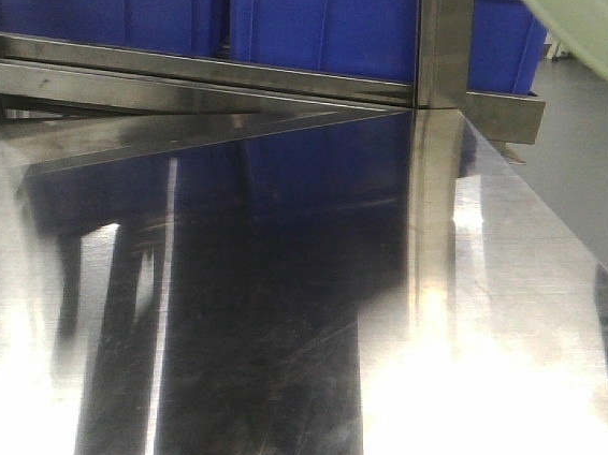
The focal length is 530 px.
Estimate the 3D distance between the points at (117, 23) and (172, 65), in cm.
16.5
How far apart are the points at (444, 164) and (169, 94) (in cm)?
38.5
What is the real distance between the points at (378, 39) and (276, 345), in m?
0.570
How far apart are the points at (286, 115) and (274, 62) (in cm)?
9.5
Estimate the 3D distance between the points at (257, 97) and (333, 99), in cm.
10.9
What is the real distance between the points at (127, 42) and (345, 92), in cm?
36.5
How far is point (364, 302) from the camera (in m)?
0.318
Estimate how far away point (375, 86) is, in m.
0.752
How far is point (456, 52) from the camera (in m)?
0.683
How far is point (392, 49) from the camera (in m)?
0.761
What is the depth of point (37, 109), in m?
0.764
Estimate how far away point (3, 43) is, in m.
0.712
